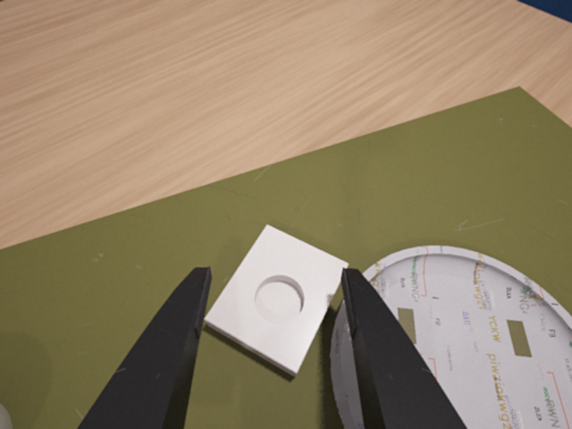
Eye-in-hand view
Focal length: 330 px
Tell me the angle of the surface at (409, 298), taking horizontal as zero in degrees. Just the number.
0

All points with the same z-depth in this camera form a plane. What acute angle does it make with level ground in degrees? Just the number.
33

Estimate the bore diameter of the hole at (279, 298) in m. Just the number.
0.027

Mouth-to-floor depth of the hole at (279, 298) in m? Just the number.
0.008

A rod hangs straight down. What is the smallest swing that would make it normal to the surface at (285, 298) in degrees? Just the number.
0

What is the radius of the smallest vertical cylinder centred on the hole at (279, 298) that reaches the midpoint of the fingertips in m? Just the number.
0.006

